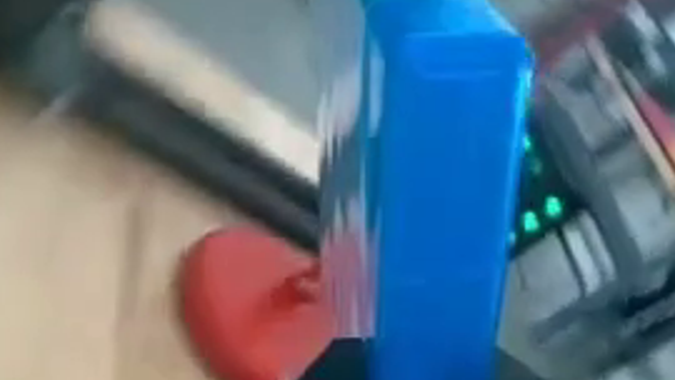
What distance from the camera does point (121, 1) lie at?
710 mm

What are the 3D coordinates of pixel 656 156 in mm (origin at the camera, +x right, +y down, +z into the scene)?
(1403, -145, 3601)

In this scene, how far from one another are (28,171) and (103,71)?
129mm

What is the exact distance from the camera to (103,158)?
588 millimetres

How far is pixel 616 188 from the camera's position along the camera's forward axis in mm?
3681

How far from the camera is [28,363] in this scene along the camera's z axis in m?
0.431

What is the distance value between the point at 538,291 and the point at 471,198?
375.4 cm

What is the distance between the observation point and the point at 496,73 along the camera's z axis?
0.239 feet

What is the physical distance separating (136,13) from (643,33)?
3.589m

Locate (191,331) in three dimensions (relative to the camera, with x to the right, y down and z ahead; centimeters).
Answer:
(-9.9, 9.6, 54.2)

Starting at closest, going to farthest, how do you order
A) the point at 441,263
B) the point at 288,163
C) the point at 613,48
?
1. the point at 441,263
2. the point at 288,163
3. the point at 613,48

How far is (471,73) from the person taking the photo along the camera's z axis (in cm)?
7.3

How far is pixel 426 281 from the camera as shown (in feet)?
0.261

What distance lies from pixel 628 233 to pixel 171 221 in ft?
10.742

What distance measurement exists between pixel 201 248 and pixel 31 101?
0.509ft

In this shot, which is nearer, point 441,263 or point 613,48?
point 441,263

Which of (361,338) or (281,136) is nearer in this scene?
(361,338)

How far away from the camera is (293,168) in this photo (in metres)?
0.764

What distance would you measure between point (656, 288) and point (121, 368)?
3512 mm

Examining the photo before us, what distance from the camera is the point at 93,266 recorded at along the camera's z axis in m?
0.514

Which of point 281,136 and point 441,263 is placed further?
point 281,136

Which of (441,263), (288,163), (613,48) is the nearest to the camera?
(441,263)

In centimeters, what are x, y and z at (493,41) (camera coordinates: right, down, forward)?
(1.4, -1.3, 7.2)
